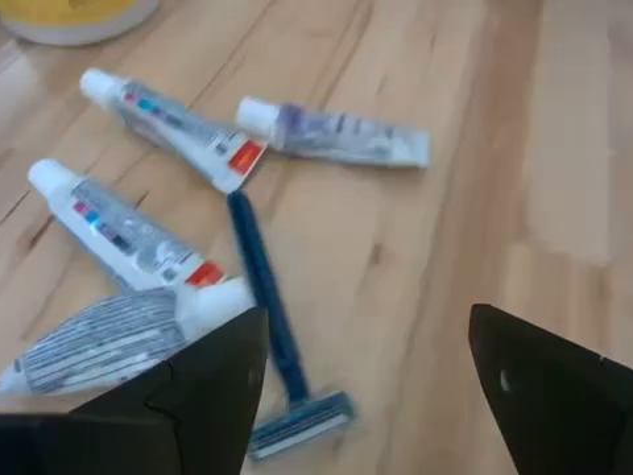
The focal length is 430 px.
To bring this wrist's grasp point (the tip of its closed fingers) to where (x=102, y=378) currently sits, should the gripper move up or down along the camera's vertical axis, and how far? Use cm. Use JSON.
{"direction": "down", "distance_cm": 3.1}

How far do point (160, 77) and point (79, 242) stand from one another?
0.118 meters

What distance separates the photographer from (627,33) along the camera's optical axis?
279mm

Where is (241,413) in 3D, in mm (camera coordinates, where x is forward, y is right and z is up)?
(84, -15, -35)

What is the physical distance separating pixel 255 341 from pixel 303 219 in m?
0.119

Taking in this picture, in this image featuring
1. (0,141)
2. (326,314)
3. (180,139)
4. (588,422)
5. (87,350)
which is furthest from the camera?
(0,141)

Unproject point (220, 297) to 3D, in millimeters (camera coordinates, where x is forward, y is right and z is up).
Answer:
(165, -36, -23)

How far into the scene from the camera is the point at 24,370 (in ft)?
0.482

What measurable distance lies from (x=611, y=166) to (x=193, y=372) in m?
0.239

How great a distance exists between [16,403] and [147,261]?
0.070 metres

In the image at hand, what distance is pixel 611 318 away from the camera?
176mm

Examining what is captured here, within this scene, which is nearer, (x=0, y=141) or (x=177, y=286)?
(x=177, y=286)

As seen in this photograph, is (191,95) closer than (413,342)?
No

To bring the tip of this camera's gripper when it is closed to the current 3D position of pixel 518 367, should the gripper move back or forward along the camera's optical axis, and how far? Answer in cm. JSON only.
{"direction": "back", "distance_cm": 2.7}

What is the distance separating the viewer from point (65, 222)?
18.9cm

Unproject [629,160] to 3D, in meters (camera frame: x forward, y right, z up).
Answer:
(0.221, 0.169, 0.042)

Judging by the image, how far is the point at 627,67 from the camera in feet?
0.856

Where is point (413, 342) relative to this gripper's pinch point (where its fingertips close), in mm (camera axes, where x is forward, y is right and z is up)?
(64, 25, -23)

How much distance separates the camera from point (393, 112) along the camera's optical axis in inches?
9.58

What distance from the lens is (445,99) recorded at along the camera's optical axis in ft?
0.813

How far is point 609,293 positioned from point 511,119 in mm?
110

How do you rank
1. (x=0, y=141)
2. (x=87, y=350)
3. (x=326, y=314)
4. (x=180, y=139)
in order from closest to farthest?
1. (x=87, y=350)
2. (x=326, y=314)
3. (x=180, y=139)
4. (x=0, y=141)

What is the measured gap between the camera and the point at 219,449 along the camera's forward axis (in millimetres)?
73

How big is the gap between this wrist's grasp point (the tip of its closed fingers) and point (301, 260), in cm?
8.8

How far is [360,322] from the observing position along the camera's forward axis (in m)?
0.178

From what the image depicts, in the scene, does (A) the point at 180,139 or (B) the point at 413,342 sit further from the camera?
(A) the point at 180,139

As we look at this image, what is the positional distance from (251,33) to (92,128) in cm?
11.8
